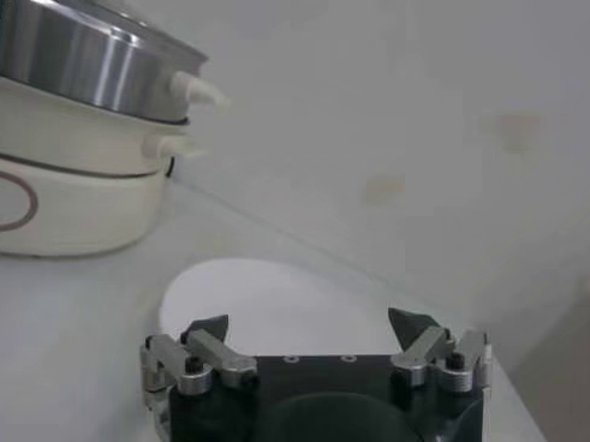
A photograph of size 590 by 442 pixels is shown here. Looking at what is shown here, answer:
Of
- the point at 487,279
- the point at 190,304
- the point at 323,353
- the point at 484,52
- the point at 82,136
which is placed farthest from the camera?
the point at 487,279

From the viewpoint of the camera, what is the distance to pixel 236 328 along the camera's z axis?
0.374 meters

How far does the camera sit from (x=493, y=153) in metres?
0.646

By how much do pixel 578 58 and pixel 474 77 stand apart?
0.489 feet

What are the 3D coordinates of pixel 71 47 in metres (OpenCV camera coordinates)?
(-0.164, -0.127, 0.289)

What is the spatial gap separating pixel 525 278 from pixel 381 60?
0.443 meters

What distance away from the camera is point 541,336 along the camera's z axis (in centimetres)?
69.8

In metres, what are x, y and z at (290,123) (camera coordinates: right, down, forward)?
(-0.008, -0.168, 0.686)

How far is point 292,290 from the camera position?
481 mm

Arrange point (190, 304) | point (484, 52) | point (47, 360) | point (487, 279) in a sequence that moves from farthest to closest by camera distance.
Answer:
point (487, 279), point (484, 52), point (190, 304), point (47, 360)

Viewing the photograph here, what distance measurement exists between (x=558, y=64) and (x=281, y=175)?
0.465m

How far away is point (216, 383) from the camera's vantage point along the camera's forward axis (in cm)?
15.0

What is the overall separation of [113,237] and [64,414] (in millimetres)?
203

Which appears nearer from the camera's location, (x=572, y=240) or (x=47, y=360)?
(x=47, y=360)

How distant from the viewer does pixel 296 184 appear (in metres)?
0.706

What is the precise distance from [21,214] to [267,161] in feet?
1.421

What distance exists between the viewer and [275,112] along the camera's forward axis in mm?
686

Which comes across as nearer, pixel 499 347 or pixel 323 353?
pixel 323 353

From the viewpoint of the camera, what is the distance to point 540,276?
26.65 inches

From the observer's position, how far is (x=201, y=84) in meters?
0.376

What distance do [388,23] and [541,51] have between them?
23.4 cm

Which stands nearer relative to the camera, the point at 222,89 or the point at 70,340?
the point at 70,340

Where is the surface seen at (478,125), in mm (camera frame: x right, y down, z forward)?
(296, -154, 640)
